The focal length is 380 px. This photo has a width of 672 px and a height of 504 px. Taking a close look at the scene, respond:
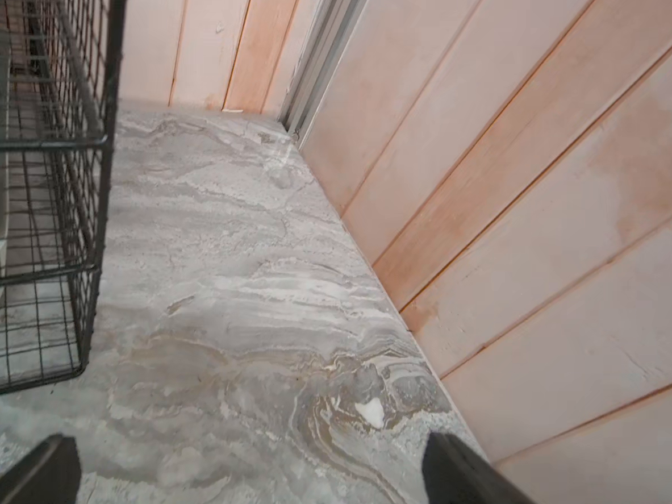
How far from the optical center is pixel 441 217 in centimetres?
38.3

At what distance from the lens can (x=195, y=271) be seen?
28.6 cm

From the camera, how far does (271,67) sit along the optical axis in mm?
460

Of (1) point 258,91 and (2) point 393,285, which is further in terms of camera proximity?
(1) point 258,91

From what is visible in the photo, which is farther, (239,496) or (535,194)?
(535,194)

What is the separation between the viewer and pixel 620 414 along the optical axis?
0.965ft

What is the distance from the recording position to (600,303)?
0.298 meters

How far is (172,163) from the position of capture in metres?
0.352

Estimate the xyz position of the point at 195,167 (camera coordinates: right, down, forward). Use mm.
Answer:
(-143, -80, 362)

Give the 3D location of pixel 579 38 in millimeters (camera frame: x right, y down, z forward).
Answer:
(160, -136, 295)

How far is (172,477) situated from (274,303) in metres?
0.137

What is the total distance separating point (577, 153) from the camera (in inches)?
11.86

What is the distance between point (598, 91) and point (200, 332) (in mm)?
306

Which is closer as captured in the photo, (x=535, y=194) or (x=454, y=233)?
(x=535, y=194)

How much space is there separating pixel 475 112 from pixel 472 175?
0.049m

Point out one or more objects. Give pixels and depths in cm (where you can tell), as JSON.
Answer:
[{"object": "black wire organiser", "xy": [61, 138]}, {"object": "grey marble desktop", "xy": [231, 284], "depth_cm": 29.5}]

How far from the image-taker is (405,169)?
410 mm

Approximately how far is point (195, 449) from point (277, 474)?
50 mm
